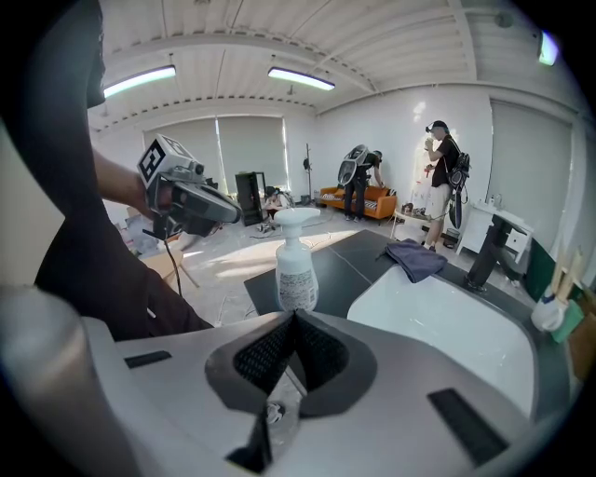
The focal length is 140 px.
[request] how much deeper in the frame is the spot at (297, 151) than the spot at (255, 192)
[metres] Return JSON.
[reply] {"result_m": 0.8}
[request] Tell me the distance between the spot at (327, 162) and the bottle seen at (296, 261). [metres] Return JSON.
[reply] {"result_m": 4.2}
